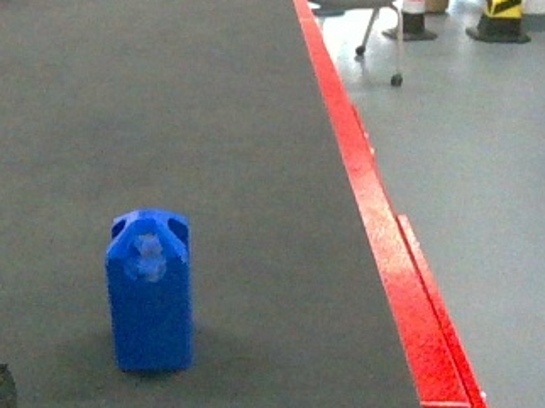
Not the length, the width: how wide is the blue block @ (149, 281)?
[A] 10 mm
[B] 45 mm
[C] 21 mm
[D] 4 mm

[B]

